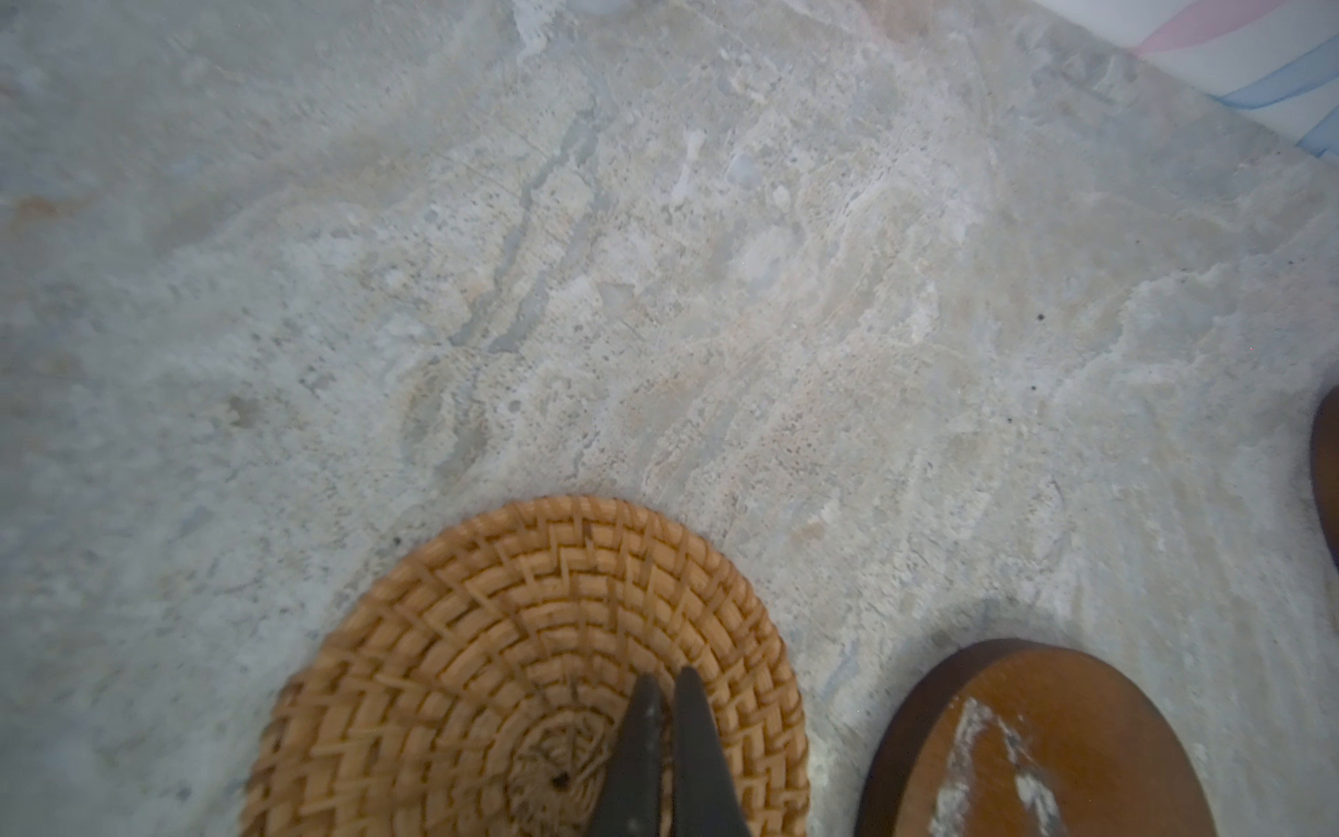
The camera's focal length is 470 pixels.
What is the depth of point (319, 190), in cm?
10.4
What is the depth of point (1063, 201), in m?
0.176
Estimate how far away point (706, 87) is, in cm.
13.9
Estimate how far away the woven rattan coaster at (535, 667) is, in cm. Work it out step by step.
True size ~ 9.7 cm
Opposite edges: (309, 666), (790, 666)
Size in pixels = 790 - 309 = 481 px
Distance = focal length * true size / size in pixels = 470 * 9.7 / 481 = 9.5 cm
